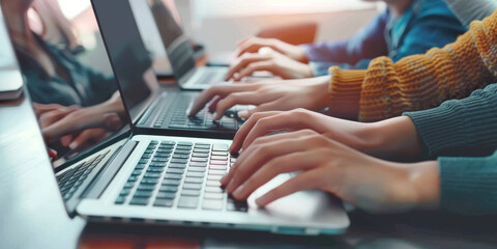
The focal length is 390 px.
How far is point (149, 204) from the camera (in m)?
0.358
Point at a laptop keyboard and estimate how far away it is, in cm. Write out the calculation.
Position in the image: (181, 177)
Endpoints: (127, 180), (226, 172)
Size in pixels = sqrt((226 - 127)^2 + (180 - 172)^2) = 99 px
Real size ≈ 10.2 cm
Depth = focal length * real size / size in pixels = 390 * 10.2 / 99 = 40.2 cm
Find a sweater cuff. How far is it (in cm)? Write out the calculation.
Position in the image: (345, 91)
Endpoints: (344, 115), (347, 71)
Size in pixels = sqrt((347 - 344)^2 + (115 - 71)^2) = 44 px
Real size ≈ 6.7 cm
Depth = focal length * real size / size in pixels = 390 * 6.7 / 44 = 59.4 cm
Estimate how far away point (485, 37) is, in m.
0.513
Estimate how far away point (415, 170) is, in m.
0.380
